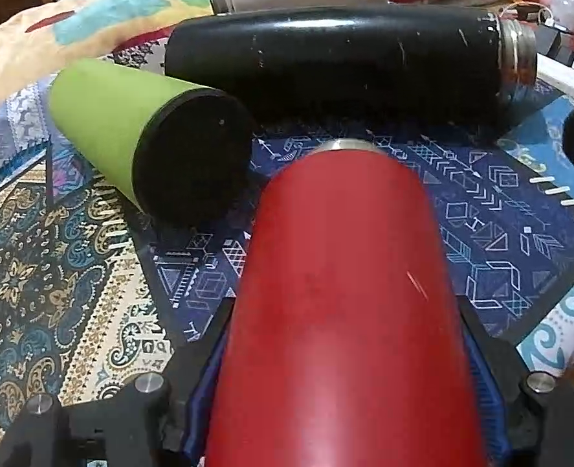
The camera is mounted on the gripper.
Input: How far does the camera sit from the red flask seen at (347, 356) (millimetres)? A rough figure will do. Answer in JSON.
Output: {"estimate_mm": 70}
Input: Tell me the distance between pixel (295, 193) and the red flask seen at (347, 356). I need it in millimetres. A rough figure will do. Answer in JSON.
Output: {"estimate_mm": 52}
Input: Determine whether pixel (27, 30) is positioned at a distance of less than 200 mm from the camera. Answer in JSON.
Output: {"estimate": false}
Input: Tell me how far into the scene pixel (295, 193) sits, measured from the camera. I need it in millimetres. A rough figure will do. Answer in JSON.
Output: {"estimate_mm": 109}
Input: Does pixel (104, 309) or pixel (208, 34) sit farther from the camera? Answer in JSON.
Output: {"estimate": "pixel (208, 34)"}
